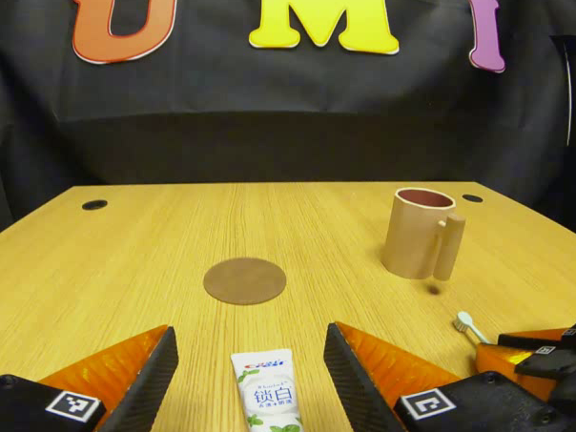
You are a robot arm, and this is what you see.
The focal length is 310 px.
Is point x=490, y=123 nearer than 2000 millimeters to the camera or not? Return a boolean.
True
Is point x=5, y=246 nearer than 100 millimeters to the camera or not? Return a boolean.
False
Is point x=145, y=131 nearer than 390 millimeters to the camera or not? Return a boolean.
False
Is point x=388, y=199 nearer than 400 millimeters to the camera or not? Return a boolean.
False
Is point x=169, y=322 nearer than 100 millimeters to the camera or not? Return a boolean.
False
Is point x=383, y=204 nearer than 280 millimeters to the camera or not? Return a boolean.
False
